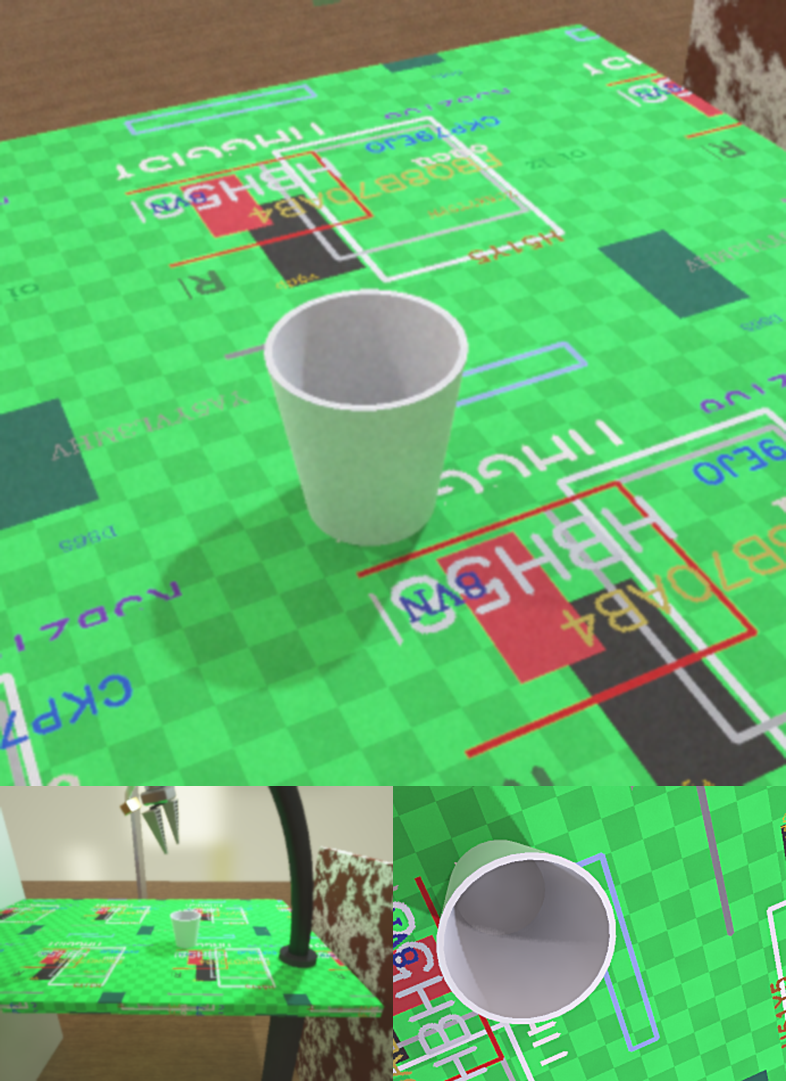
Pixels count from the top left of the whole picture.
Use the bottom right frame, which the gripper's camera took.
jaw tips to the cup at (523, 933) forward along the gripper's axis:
0.258 m.
